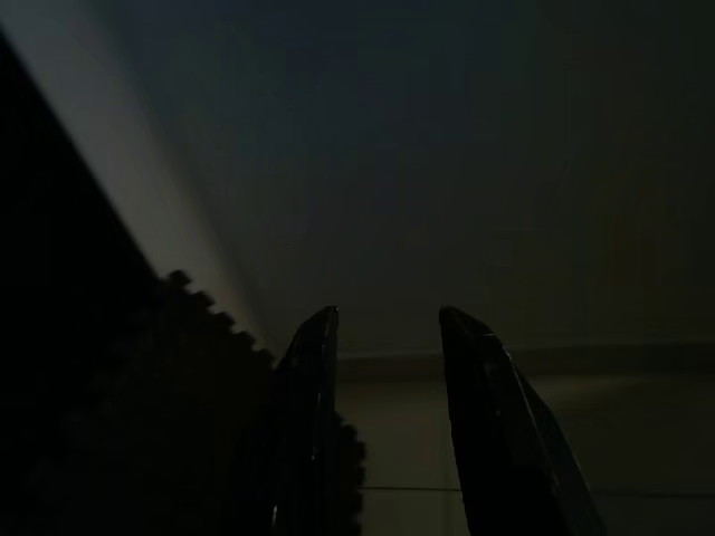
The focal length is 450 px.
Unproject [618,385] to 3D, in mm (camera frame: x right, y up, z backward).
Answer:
(526, -234, -890)

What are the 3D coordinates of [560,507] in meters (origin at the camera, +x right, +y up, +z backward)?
(0.027, -0.032, -0.059)

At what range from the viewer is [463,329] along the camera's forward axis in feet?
0.308

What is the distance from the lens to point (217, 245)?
0.831m

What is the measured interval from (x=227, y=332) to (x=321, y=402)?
26.46 inches

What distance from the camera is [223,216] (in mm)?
805

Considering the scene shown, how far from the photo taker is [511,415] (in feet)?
0.235

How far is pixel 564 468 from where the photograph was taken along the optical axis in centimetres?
6.6

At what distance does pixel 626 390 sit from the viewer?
0.880m

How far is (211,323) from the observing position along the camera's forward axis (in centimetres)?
68.6

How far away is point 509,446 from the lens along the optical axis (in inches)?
2.67

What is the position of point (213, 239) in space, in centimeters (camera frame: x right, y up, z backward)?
(-26.0, 5.4, -82.4)

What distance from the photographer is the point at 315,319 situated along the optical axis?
10.6 cm
